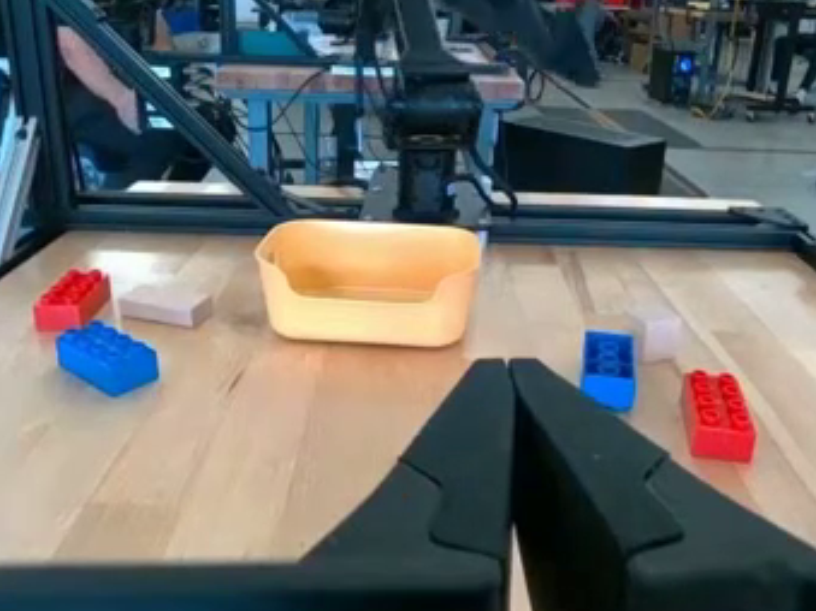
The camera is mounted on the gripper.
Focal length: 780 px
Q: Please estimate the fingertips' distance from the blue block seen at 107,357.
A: 421 millimetres away.
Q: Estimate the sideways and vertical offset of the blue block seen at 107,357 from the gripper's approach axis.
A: Move 211 millimetres left and 162 millimetres down.
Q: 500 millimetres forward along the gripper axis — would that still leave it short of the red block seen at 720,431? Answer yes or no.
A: no
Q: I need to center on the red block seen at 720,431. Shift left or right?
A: It's right for the red block seen at 720,431.
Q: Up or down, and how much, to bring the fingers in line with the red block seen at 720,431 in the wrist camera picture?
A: It's 175 millimetres down.
